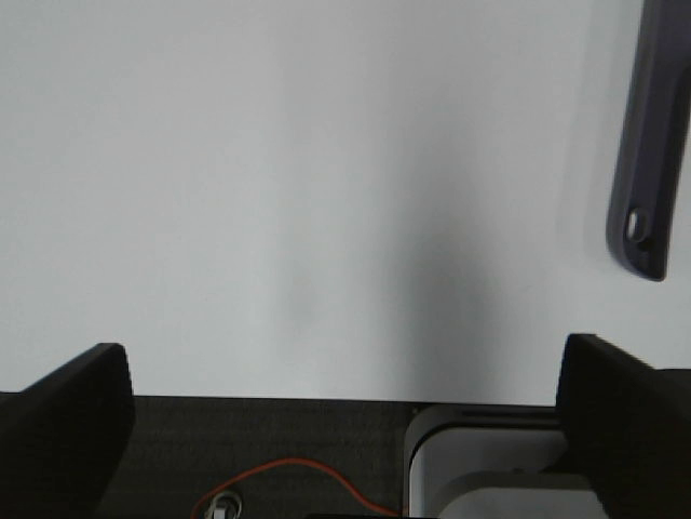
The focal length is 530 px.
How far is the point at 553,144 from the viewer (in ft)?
1.134

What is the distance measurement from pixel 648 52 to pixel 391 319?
0.770ft

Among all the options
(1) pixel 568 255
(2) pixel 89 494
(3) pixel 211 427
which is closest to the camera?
(2) pixel 89 494

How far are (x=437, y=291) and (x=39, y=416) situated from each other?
0.284 metres

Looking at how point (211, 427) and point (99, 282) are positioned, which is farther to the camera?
point (211, 427)

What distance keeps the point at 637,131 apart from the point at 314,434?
974mm

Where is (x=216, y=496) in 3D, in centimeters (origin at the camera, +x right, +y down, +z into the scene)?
(-27.3, 56.0, 115.6)

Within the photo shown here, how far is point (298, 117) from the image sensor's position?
355mm

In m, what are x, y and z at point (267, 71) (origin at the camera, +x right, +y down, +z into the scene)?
(-0.051, -0.109, 0.356)

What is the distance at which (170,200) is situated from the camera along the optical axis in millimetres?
358

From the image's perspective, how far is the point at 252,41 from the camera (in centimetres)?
35.8

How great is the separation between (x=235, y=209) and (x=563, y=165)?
21.5 centimetres

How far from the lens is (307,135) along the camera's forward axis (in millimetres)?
354

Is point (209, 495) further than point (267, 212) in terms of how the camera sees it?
Yes

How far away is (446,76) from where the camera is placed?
350 millimetres

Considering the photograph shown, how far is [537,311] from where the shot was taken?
0.345 m

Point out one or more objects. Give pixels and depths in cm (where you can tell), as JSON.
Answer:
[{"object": "dustpan handle", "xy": [650, 140], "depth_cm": 33.5}, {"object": "white box", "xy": [485, 476]}, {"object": "red cable", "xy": [293, 461]}]

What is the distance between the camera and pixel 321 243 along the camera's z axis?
0.353 meters
